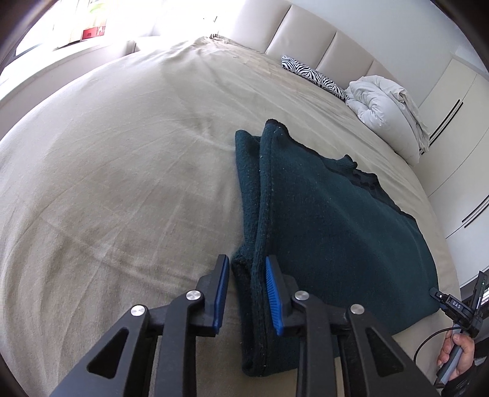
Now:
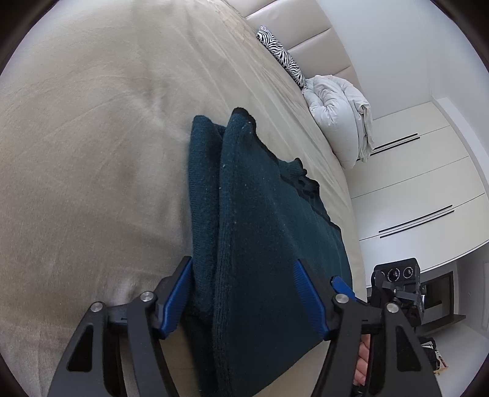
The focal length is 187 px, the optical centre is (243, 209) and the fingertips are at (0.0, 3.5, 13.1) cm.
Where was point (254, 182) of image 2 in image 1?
[291, 167]
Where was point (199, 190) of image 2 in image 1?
[243, 173]
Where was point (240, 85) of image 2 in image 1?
[275, 109]
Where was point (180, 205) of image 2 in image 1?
[233, 185]
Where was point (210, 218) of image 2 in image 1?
[252, 188]
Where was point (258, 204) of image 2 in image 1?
[298, 182]
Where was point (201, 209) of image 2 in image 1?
[246, 183]
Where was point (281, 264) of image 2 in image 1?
[332, 231]
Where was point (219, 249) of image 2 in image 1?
[260, 210]
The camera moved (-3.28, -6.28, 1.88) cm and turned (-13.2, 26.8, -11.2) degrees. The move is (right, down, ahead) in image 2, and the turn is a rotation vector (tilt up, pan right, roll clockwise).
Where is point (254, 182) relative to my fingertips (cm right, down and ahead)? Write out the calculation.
Same point in image 1: (291, 167)
Lens distortion: small
Without the rotation = (291, 167) rotated by (13.2, -26.8, 11.2) degrees = (215, 121)
Shift in y = 121 - 182 = -61 px
Pixels from centre = 121 - 209 = -88 px
Depth = (focal length · move down - pixels from centre · move ahead) / shift = (187 · (-6.28) - (-88) · 1.88) / (-61) = (-1174.36 - (-165.44)) / (-61) = -1008.92 / (-61) = 16.5 cm
Right of the camera = (x - centre x) · depth / focal length = (254 - 243) · 16.5 / 187 = 1.0 cm
Down from the camera = (y - centre y) · depth / focal length = (182 - 209) · 16.5 / 187 = -2.4 cm
Offset = (right, down, depth) - fingertips = (1.0, -2.4, 16.5) - (0.0, 3.5, 13.1) = (1.0, -5.9, 3.4) cm
Between the fingers? no
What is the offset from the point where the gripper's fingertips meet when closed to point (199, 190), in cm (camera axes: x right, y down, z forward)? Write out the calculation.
Same point in image 1: (243, 173)
Lens distortion: small
Without the rotation = (243, 173) rotated by (13.2, -26.8, 11.2) degrees = (159, 109)
Shift in y = 109 - 190 = -81 px
Pixels from centre = 109 - 209 = -100 px
Depth = (focal length · move down - pixels from centre · move ahead) / shift = (187 · (-6.28) - (-100) · 1.88) / (-81) = (-1174.36 - (-188)) / (-81) = -986.36 / (-81) = 12.2 cm
Right of the camera = (x - centre x) · depth / focal length = (199 - 243) · 12.2 / 187 = -2.9 cm
Down from the camera = (y - centre y) · depth / focal length = (190 - 209) · 12.2 / 187 = -1.2 cm
Offset = (right, down, depth) - fingertips = (-2.9, -1.2, 12.2) - (0.0, 3.5, 13.1) = (-2.9, -4.7, -0.9) cm
Between the fingers? no
